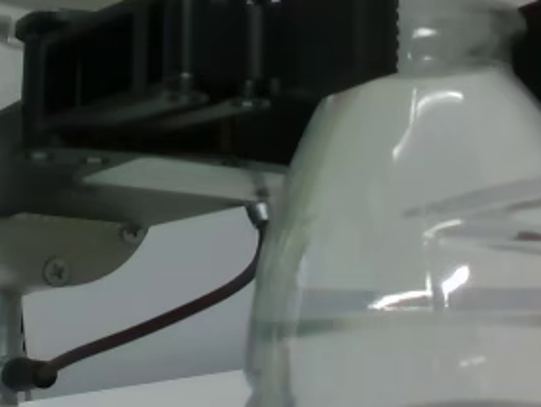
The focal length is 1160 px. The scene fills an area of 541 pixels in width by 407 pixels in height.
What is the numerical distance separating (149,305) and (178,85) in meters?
0.65

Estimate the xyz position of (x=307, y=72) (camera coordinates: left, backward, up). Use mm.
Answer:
(-5, -166, 19)

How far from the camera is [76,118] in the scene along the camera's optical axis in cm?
18.2

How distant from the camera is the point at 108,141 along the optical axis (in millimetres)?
195

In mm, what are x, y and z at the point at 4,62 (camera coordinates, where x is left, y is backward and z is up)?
(75, -321, 39)

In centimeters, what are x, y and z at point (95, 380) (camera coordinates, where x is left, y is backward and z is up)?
(11.9, -79.5, -12.1)

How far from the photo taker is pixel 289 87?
0.555ft

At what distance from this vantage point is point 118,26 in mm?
173

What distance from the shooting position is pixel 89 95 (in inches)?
7.20

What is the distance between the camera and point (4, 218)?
27.6 cm

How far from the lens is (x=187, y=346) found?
0.81m

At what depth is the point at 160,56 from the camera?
164 millimetres

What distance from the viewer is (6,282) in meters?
0.29
